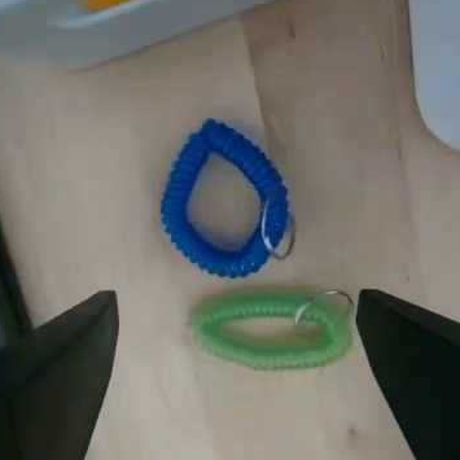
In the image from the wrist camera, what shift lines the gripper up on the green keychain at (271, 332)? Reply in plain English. Relative to where the gripper currently aims, the green keychain at (271, 332) lies 1.9 cm right and 3.6 cm down.
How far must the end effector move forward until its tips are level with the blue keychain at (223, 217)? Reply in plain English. The axial distance from the jaws to the blue keychain at (223, 217) is 5.3 cm.
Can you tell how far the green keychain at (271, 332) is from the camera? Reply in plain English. The green keychain at (271, 332) lies at roughly 16.0 cm from the camera.
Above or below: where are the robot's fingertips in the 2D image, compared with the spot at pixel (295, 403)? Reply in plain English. In the 2D image, the robot's fingertips are above the spot at pixel (295, 403).
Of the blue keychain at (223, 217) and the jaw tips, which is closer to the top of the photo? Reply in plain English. The blue keychain at (223, 217) is nearer the top of the photo than the jaw tips.
